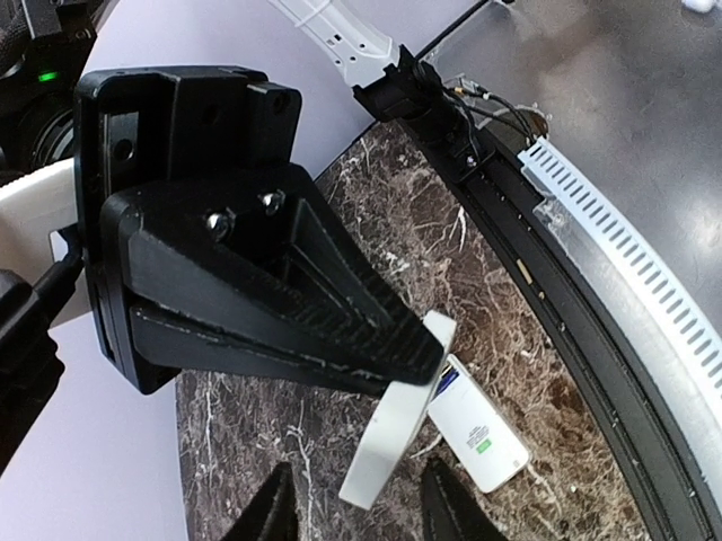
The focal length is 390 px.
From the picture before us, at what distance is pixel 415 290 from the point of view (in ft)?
1.451

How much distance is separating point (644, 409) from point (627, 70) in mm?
371

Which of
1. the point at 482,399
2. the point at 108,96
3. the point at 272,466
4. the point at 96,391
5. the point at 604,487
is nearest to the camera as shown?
the point at 108,96

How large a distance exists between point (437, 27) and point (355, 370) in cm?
70.8

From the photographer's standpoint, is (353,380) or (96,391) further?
(96,391)

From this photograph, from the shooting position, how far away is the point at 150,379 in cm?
11.1

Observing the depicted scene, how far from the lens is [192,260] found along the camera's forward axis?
3.07 inches

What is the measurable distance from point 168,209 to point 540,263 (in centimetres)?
35.0

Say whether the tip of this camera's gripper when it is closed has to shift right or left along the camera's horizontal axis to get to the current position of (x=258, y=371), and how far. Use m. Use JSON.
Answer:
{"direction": "left", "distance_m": 0.025}

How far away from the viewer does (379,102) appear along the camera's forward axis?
409 mm

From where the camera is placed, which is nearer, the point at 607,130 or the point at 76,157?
the point at 76,157

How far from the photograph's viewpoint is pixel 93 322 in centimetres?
74.8

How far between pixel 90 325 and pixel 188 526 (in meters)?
0.490

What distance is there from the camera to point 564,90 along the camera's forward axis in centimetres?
38.6

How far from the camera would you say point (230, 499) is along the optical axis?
1.722 ft

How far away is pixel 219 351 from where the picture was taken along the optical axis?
3.54 inches

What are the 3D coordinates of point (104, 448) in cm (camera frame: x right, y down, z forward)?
(-48.2, 34.3, 59.4)

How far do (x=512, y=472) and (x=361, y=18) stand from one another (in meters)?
0.452

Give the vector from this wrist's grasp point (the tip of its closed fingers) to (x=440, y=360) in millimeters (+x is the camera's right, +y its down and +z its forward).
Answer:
(19, -32, 0)

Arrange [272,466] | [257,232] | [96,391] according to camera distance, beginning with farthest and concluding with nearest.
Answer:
[96,391] > [272,466] > [257,232]

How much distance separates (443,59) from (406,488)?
2.032ft

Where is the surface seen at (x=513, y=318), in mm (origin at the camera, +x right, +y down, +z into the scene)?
(156, 45, 348)

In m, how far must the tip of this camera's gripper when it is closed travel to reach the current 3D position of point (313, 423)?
0.409

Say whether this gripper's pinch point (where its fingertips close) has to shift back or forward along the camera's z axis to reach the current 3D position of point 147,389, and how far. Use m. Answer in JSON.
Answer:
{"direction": "forward", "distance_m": 0.020}

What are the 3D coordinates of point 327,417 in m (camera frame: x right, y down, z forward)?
(-0.030, 0.182, 0.461)

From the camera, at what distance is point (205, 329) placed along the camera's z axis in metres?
0.090

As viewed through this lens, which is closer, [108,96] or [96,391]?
[108,96]
